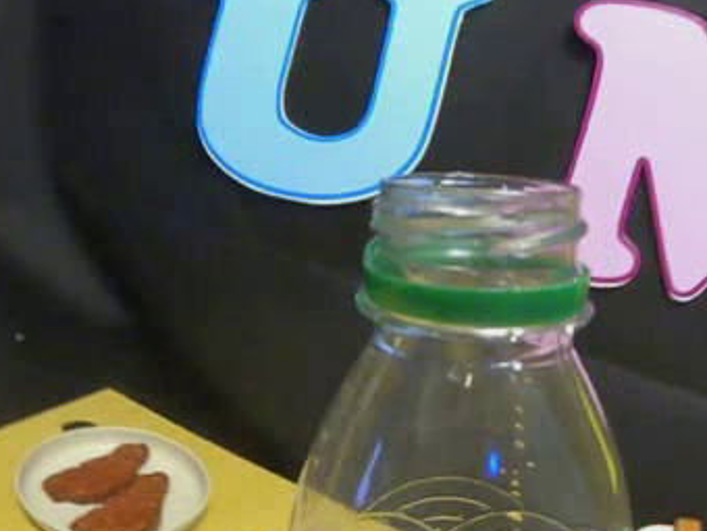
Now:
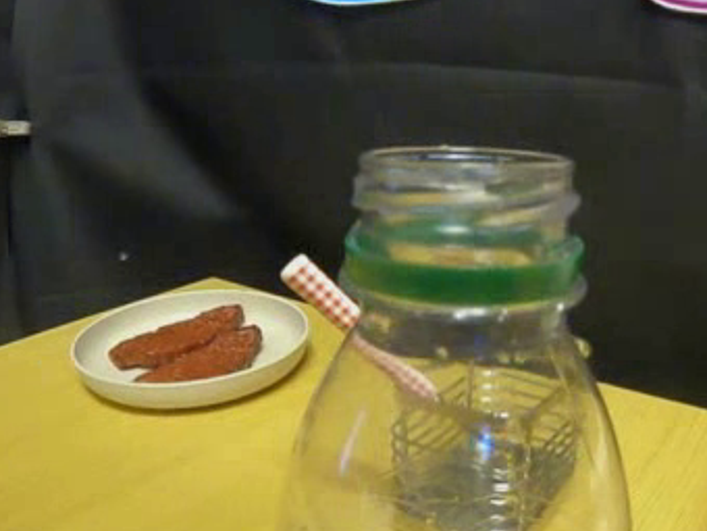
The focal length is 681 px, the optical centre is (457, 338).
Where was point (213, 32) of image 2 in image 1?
[132, 164]
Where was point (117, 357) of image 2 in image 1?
[50, 490]
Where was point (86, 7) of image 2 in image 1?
[12, 87]
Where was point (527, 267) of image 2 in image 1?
moved
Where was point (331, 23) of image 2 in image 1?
[241, 199]
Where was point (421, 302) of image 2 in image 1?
moved
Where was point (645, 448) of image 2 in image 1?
out of view
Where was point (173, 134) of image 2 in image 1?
[80, 245]
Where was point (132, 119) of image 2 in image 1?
[41, 217]
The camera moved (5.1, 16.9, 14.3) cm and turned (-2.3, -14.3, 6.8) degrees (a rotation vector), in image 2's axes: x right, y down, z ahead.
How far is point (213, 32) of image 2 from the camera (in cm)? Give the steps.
Same point in image 1: (132, 164)
Lens distortion: too large to triangulate
Depth by eye ≈ 69.0 cm
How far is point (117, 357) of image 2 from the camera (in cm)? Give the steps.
Same point in image 1: (50, 490)
Lens distortion: too large to triangulate
Depth by eye ≈ 50.9 cm
